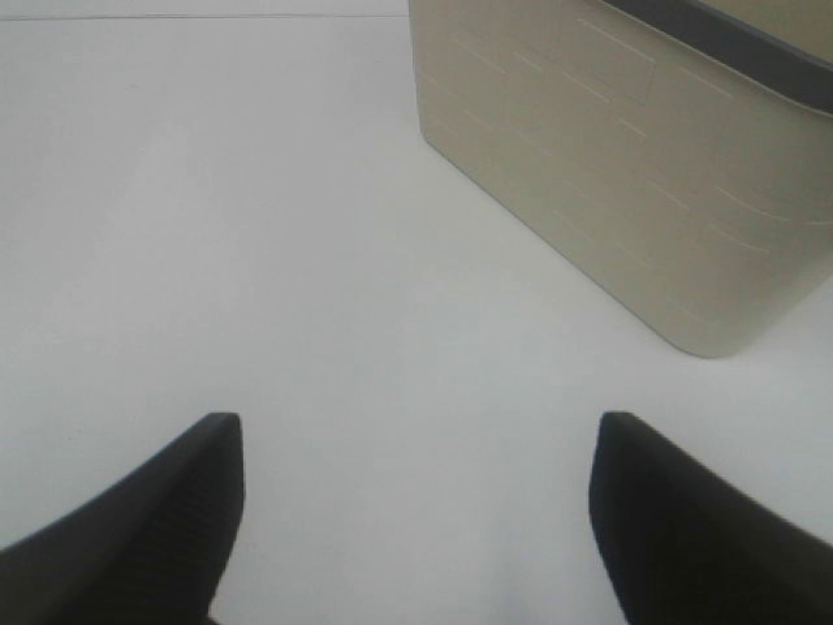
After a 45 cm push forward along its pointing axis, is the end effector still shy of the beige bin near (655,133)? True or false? False
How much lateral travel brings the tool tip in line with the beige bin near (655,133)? 0.127 m right to line up with the beige bin near (655,133).
